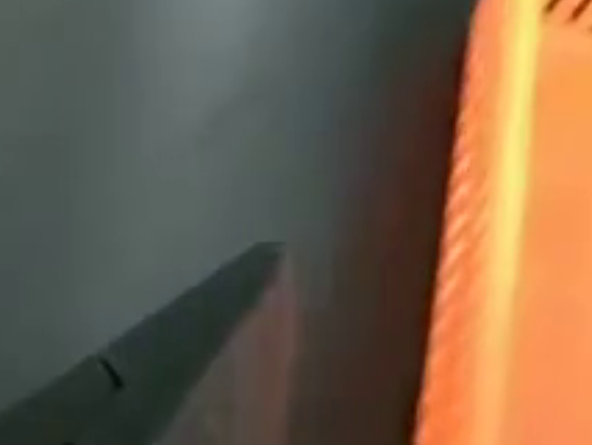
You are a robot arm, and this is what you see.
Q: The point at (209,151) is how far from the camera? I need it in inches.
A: around 7.7 inches
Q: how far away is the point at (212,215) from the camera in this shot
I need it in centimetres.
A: around 19.2 centimetres
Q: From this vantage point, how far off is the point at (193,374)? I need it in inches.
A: around 3.0 inches
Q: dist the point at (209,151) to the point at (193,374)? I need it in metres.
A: around 0.125 metres
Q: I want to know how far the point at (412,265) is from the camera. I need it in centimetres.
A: around 19.9 centimetres
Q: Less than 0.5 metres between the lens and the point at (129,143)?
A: yes
